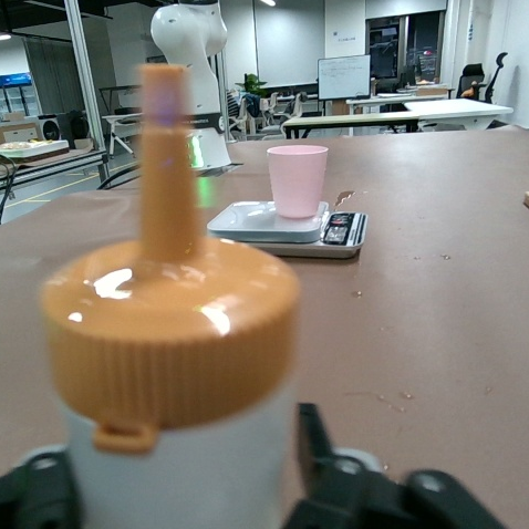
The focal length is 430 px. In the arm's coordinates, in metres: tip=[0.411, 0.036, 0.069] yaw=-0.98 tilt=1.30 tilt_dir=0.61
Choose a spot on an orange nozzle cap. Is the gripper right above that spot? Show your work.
Orange nozzle cap: at (168, 293)
Going straight down, the gripper lands: below the image
Offset right in the image ≈ 0.002 m
Offset up in the image ≈ -0.046 m (measured in the arm's xy plane; from this camera angle, the point appears above the landing spot)
Image right, in the arm's axes = (cos(yaw), sin(yaw)) = (cos(-0.98), sin(-0.98)) = (0.557, -0.830)
Image up, in the arm's axes = (-sin(yaw), cos(yaw)) = (0.830, 0.557)
Move = offset right × image right + offset up × image up = 0.002 × (0.557, -0.830) + (-0.046) × (0.830, 0.557) = (-0.037, -0.027) m
New position = tip + move = (0.411, 0.036) + (-0.037, -0.027) = (0.374, 0.009) m
Length of the move = √((-0.037)² + (-0.027)²) = 0.046 m
Lined up (within 0.02 m)? 0.046 ≥ 0.02, so no
